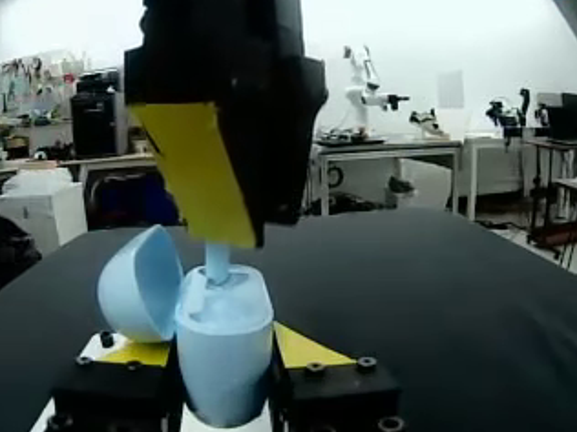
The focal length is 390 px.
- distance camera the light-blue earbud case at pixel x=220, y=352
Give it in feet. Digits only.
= 0.3
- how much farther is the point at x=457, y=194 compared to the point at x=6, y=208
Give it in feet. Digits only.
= 2.2
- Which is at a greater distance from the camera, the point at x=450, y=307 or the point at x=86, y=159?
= point at x=86, y=159
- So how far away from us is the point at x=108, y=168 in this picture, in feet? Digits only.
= 8.6
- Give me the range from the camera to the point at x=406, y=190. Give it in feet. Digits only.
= 9.7
